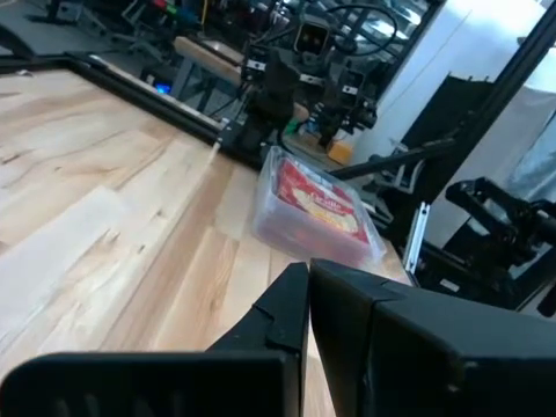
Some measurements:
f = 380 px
Distance from camera: which is greater, the spot at pixel <555, 182> or the spot at pixel <97, 182>?
Answer: spot at pixel <555, 182>
What's nearer the camera in this picture, the spot at pixel <6, 328> or the spot at pixel <394, 99>?
Answer: spot at pixel <6, 328>
What's the camera's distance to the spot at pixel <89, 333> (mm)? A rough figure will do.
Answer: 269
What's the z-distance of the spot at pixel <131, 229> from the camera (mm)? A rough figure will do.
Answer: 398
